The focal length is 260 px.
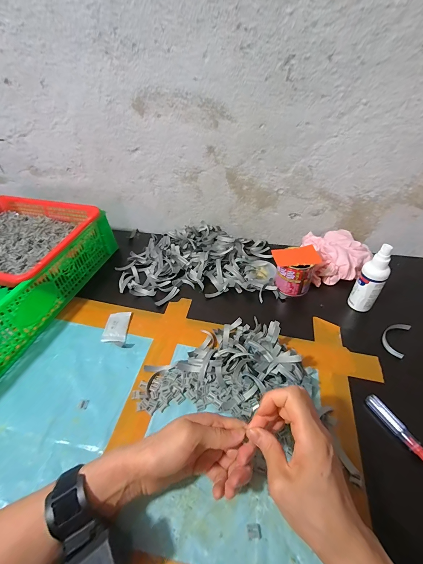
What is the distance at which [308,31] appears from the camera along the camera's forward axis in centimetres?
37.8

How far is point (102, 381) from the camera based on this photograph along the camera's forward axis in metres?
0.39

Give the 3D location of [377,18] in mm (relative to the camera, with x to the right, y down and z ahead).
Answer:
(224, -357, 354)

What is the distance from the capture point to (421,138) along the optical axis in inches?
16.93

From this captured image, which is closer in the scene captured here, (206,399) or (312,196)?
(206,399)

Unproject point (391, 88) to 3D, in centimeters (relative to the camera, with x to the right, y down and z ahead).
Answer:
(27.4, -29.5, 40.0)

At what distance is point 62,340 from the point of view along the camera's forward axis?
449 mm

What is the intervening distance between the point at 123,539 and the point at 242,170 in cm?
56.0

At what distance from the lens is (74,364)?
1.358 feet

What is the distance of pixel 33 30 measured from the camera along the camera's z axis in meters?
0.45

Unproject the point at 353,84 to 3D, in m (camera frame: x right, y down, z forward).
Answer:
(0.219, -0.305, 0.405)

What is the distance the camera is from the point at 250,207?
58.1 cm

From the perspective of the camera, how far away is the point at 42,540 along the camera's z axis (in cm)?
22.9

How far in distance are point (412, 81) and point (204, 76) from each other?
1.043 feet

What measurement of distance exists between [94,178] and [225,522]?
2.207 feet

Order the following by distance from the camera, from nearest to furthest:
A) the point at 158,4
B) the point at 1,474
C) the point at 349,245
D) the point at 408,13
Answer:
the point at 1,474
the point at 408,13
the point at 158,4
the point at 349,245

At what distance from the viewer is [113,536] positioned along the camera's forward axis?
0.23m

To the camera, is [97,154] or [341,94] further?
[97,154]

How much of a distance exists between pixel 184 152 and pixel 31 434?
1.746ft

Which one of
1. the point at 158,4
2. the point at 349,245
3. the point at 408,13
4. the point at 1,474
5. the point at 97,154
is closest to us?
the point at 1,474

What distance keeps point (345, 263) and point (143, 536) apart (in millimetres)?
490

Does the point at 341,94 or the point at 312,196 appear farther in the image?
the point at 312,196

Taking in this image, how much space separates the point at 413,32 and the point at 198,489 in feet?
2.12
